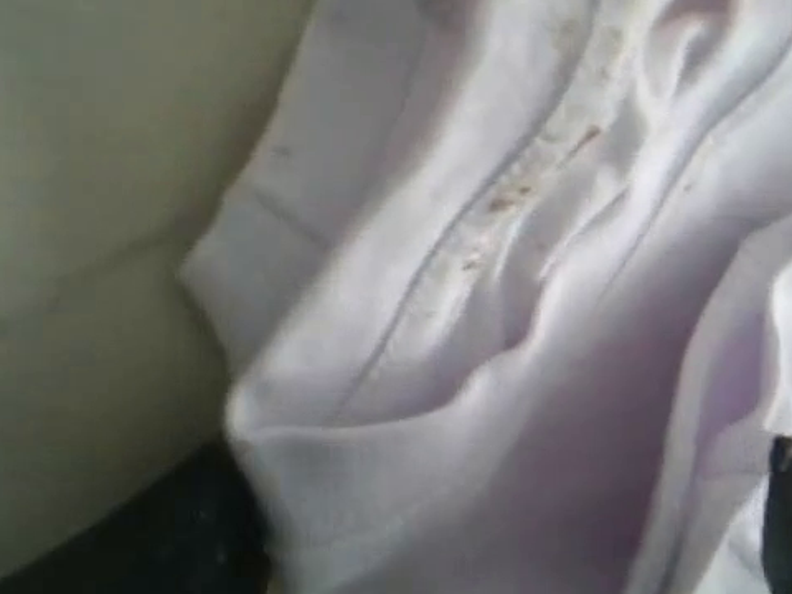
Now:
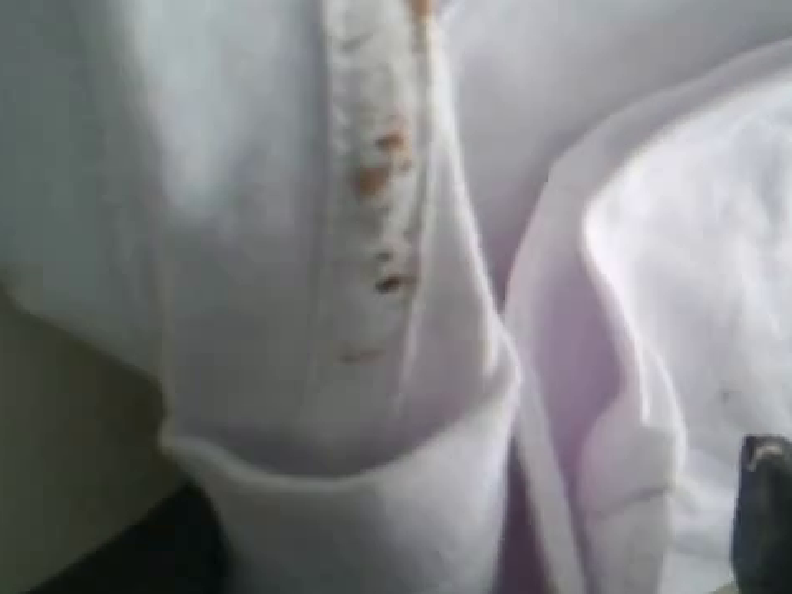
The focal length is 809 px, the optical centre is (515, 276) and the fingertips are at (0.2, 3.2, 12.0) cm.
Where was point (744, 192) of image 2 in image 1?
out of view
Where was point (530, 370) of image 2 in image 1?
[699, 379]
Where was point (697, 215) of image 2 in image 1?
out of view
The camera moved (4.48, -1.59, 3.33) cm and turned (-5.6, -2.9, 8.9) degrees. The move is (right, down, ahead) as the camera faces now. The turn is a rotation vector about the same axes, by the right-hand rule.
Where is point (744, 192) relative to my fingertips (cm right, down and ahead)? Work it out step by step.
Match in image 1: out of view, so can't triangulate
Depth by eye ≈ 15.6 cm
Right of the camera = (x - centre x) * depth / focal length = (744 - 515) * 15.6 / 809 = 4.4 cm
Down from the camera = (y - centre y) * depth / focal length = (192 - 276) * 15.6 / 809 = -1.6 cm
Offset = (right, down, depth) - fingertips = (4.4, -1.6, 15.6) - (0.2, 3.2, 12.0) = (4.2, -4.8, 3.6) cm
If I closed now, would that point be between the fingertips? no
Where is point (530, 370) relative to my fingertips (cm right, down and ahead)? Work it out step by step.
Match in image 1: (699, 379)
Lens distortion: small
Corrected for the turn = (699, 379) rotated by (5.6, 2.9, -8.9) degrees = (749, 267)
Shift in x = 749 - 530 = 219 px
Pixels from centre = 749 - 515 = 234 px
Depth = (focal length * move right - pixels from centre * move ahead) / shift = (809 * 4.48 - 234 * 3.33) / 219 = (3624.32 - 779.22) / 219 = 2845.1 / 219 = 13.0 cm
Right of the camera = (x - centre x) * depth / focal length = (530 - 515) * 13.0 / 809 = 0.2 cm
Down from the camera = (y - centre y) * depth / focal length = (370 - 276) * 13.0 / 809 = 1.5 cm
Offset = (right, down, depth) - fingertips = (0.2, 1.5, 13.0) - (0.2, 3.2, 12.0) = (0.0, -1.7, 1.0) cm
If I closed now, would that point be between the fingertips? no
